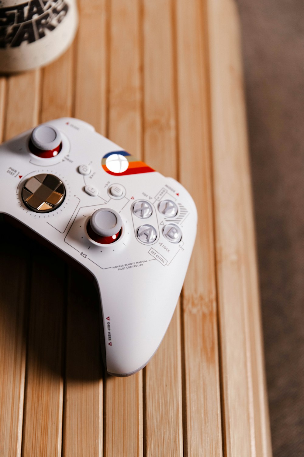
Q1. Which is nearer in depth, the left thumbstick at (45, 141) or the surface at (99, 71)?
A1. the left thumbstick at (45, 141)

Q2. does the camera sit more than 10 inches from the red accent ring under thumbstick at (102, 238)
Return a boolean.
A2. true

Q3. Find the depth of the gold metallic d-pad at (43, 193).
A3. about 34 centimetres

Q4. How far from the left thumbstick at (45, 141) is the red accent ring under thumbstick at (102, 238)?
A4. about 7 centimetres

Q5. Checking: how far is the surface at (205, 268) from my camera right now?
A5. about 39 centimetres

